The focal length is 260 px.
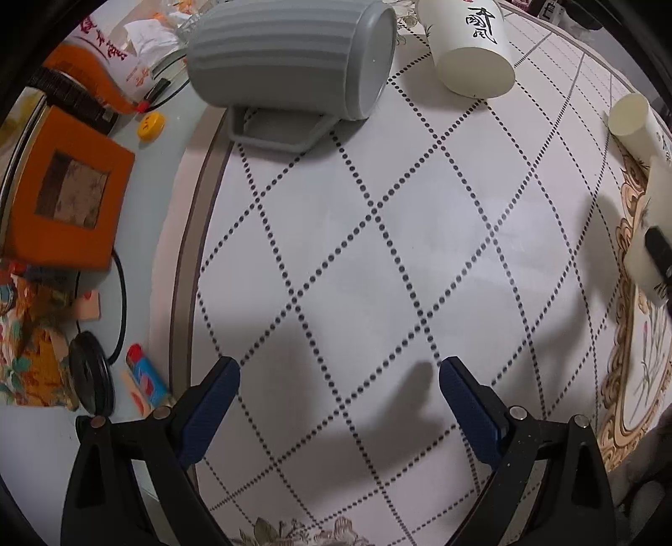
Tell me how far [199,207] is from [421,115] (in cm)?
15.8

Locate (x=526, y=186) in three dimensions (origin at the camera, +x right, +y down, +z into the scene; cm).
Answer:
(12.1, -6.3, 12.3)

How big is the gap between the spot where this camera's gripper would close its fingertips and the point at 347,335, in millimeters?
10

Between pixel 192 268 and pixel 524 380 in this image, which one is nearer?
pixel 524 380

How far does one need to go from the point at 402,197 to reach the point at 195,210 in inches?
5.19

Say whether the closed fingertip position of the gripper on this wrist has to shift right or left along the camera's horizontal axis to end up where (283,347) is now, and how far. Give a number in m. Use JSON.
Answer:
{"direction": "left", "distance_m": 0.029}

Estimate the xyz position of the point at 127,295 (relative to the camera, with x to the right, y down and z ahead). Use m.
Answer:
(-0.174, 0.009, 0.161)

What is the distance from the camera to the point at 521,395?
0.117 metres

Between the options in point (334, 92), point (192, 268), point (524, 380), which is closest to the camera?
point (334, 92)

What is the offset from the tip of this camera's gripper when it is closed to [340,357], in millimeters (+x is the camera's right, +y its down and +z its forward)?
(2, 4, 1)

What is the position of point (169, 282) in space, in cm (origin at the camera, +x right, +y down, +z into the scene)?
(-11.3, -0.1, 14.8)

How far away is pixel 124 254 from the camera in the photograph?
16.4 cm

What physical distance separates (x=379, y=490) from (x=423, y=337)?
4.09 inches

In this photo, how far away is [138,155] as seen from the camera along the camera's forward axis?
170 mm

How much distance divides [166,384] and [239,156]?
0.167m

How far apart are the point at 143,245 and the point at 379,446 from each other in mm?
219

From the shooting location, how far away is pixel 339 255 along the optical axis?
0.443 ft

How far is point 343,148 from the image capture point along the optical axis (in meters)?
0.139

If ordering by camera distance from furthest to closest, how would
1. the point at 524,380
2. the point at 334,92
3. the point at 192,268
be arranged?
the point at 192,268 > the point at 524,380 > the point at 334,92

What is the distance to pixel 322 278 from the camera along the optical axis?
0.135m

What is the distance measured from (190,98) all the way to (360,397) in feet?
0.935

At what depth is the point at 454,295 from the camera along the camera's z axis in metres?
0.126

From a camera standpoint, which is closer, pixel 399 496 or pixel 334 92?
pixel 334 92

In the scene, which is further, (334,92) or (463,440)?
(463,440)

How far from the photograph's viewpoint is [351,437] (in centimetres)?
12.8

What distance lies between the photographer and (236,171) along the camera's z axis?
14.7 cm

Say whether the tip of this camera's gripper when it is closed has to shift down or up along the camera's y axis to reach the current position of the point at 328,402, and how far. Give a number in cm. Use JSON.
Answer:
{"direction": "down", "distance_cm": 3.0}
